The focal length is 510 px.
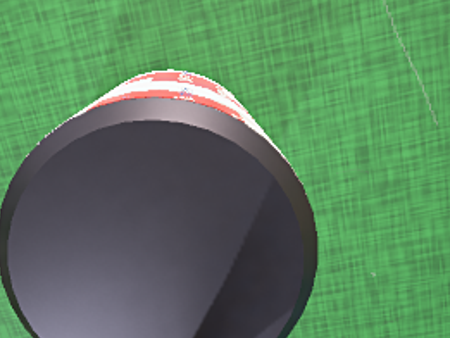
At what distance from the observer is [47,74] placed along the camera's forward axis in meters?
0.207

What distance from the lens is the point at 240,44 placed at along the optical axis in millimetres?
210

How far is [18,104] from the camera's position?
0.208 m

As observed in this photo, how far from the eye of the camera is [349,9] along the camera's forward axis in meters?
0.210

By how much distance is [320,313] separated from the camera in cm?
24.1

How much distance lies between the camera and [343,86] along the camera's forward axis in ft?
0.712

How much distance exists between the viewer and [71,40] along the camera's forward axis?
0.204 metres

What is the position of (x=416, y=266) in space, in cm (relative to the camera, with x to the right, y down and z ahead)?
(8.4, 4.4, 23.8)

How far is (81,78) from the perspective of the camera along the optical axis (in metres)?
0.208

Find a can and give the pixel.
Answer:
(157, 237)
